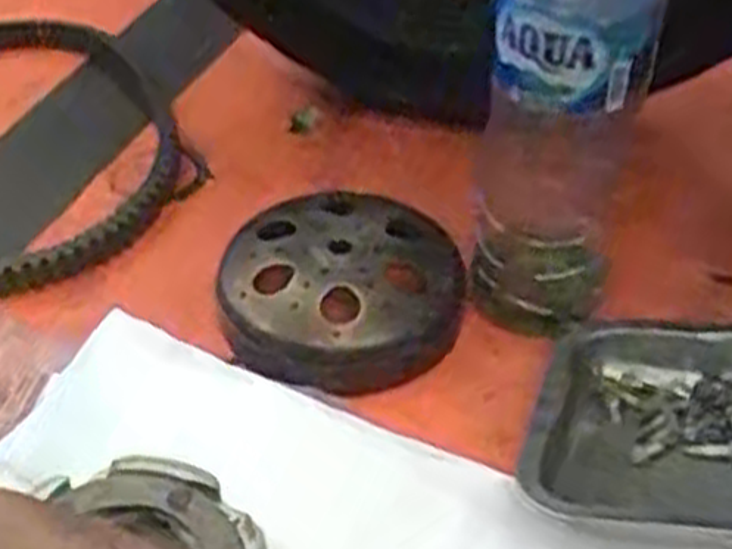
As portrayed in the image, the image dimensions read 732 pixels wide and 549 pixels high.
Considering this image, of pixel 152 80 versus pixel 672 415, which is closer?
pixel 672 415

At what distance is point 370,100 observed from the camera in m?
0.940

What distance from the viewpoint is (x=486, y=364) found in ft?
2.461

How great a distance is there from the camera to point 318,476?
0.650m

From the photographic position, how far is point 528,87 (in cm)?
65.3

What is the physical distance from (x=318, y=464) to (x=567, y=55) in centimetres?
26.3

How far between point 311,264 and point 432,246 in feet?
0.307

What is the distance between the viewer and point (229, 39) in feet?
3.329

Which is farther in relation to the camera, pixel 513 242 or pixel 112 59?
pixel 112 59

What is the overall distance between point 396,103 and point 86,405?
370mm

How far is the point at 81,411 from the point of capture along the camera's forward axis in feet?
2.258

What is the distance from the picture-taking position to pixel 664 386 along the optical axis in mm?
695

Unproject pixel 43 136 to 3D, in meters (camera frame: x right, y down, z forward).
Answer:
(-0.299, -0.129, 1.062)

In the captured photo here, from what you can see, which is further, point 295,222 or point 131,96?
point 131,96

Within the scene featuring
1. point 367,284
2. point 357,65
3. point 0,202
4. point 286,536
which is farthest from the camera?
point 0,202

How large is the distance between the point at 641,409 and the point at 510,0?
0.815ft

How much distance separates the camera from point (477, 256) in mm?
771

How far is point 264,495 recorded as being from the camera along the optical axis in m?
0.645

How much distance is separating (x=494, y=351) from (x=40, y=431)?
0.292 m

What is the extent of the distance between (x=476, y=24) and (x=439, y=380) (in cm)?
29.7

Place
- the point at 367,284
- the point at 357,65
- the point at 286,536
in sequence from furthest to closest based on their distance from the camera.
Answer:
1. the point at 357,65
2. the point at 367,284
3. the point at 286,536

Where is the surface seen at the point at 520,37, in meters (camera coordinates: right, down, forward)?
(0.084, -0.129, 0.639)

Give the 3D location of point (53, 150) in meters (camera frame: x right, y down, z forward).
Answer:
(-0.287, -0.114, 1.051)
